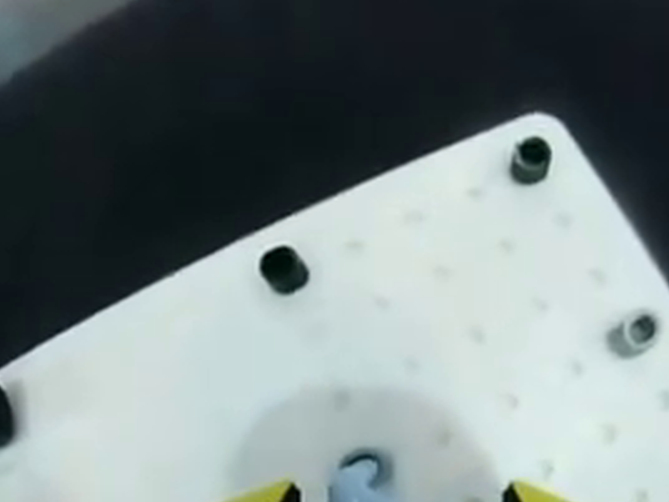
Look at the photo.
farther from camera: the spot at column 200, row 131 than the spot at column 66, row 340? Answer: yes
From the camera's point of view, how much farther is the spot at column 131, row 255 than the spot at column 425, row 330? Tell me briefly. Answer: by 0.039 metres
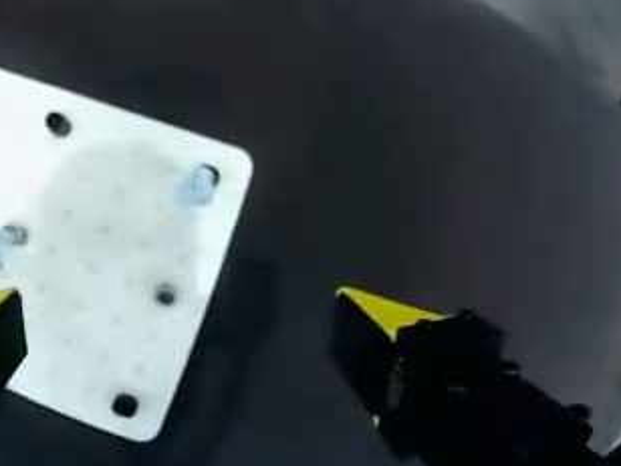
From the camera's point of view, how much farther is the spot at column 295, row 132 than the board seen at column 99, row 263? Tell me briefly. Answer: by 0.035 metres
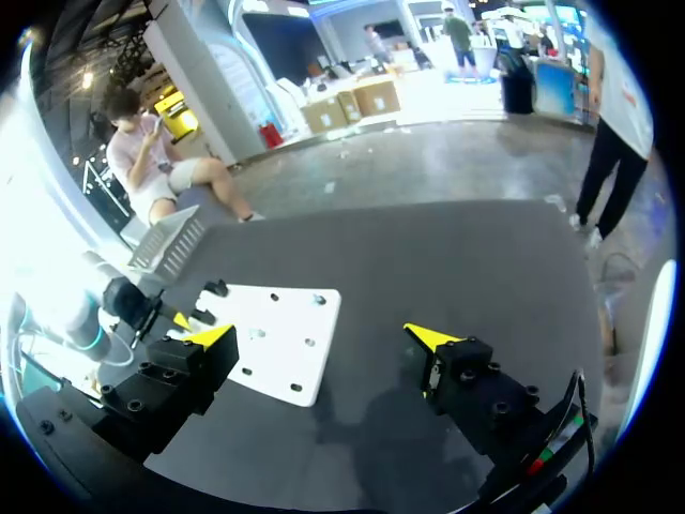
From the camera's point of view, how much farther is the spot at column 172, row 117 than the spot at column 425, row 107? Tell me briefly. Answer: by 1.095 metres
